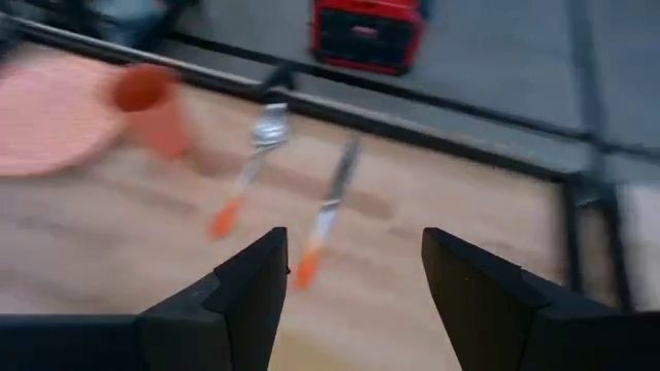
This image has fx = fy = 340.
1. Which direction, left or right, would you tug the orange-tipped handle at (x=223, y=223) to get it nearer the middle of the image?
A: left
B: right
B
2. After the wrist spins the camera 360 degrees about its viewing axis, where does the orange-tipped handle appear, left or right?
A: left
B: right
A
